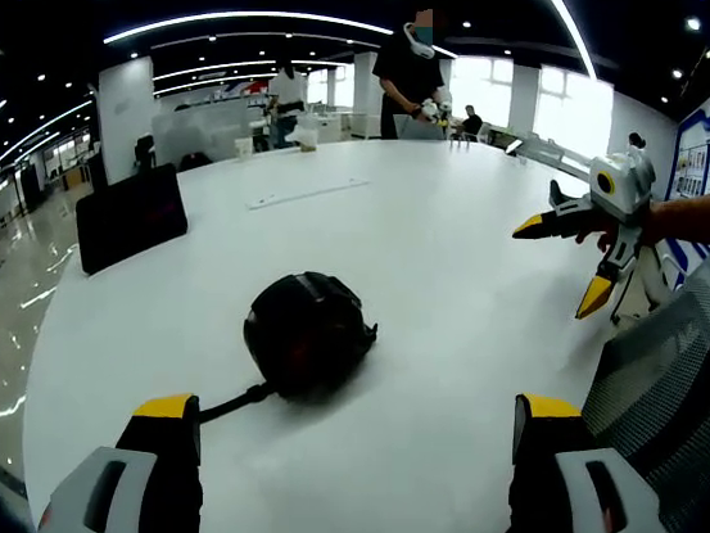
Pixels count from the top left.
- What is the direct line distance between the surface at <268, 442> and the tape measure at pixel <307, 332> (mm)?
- Around 93 millimeters, point to point.
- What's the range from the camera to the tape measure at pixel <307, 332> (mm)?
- Roughly 161 millimeters.
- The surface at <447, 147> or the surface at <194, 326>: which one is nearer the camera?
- The closer one is the surface at <194, 326>.
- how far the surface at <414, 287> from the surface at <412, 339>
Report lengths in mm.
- My estimate is 81 millimeters.
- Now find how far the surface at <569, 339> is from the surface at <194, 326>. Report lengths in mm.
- Looks like 422 millimeters.
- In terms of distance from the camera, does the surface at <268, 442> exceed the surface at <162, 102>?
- Nope.
